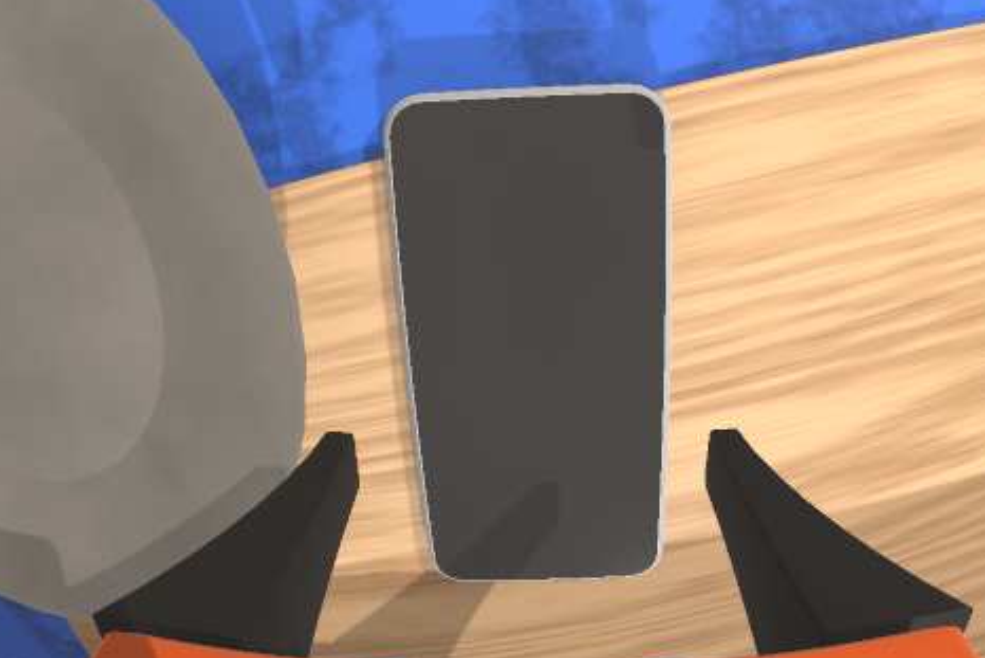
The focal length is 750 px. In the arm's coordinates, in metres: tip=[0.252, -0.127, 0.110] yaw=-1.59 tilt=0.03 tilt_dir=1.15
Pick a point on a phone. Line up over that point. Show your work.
Phone: at (535, 324)
Spot straight below the gripper: (535, 370)
Gap right in the picture: about 0.000 m
Gap up in the picture: about 0.014 m
Picture right, in the arm's axes = (cos(yaw), sin(yaw)) = (cos(-1.59), sin(-1.59)) = (-0.019, -1.000)
Picture up, in the arm's axes = (-sin(yaw), cos(yaw)) = (1.000, -0.019)
Move = gap right * picture right + gap up * picture up = 0.000 * (-0.019, -1.000) + 0.014 * (1.000, -0.019) = (0.014, 0.000) m
Target = tip + move = (0.252, -0.127) + (0.014, 0.000) = (0.266, -0.127) m
Distance to move = sqrt(0.014^2 + 0.000^2) = 0.014 m
Lined up before the move (within 0.02 m)? 0.014 < 0.02, so yes
